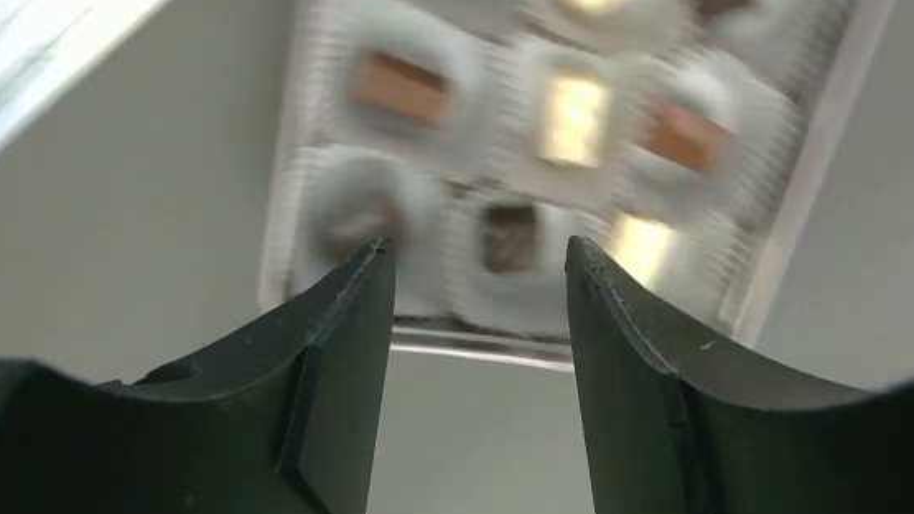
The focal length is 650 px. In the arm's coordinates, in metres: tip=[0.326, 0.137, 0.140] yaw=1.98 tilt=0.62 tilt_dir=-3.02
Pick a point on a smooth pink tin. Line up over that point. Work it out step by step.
Smooth pink tin: at (483, 340)
Spot straight below the gripper: (428, 147)
Gap right in the image ≈ 0.019 m
Gap up in the image ≈ -0.081 m
Image right, in the arm's axes = (cos(yaw), sin(yaw)) = (cos(1.98), sin(1.98)) = (-0.398, 0.917)
Image up, in the arm's axes = (-sin(yaw), cos(yaw)) = (-0.917, -0.398)
Move = gap right * image right + gap up * image up = 0.019 * (-0.398, 0.917) + (-0.081) * (-0.917, -0.398) = (0.067, 0.050) m
New position = tip + move = (0.326, 0.137) + (0.067, 0.050) = (0.393, 0.187) m
Distance to move = sqrt(0.067^2 + 0.050^2) = 0.084 m
Lined up to begin with (within 0.02 m)? 0.084 >= 0.02, so no
